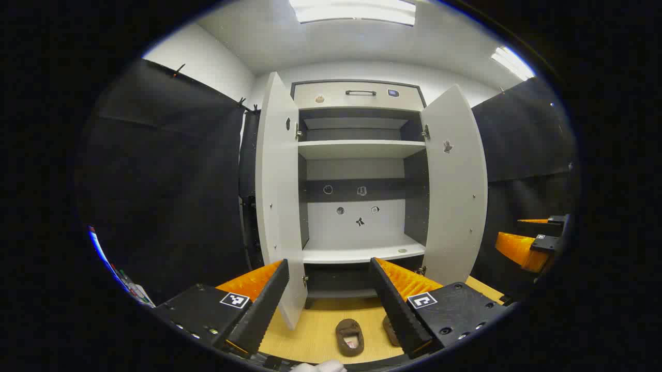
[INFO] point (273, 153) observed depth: 13.5 in
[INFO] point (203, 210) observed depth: 24.7 in
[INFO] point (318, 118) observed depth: 26.1 in
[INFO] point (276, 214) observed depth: 13.7 in
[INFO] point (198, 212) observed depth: 23.5 in
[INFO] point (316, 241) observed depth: 28.0 in
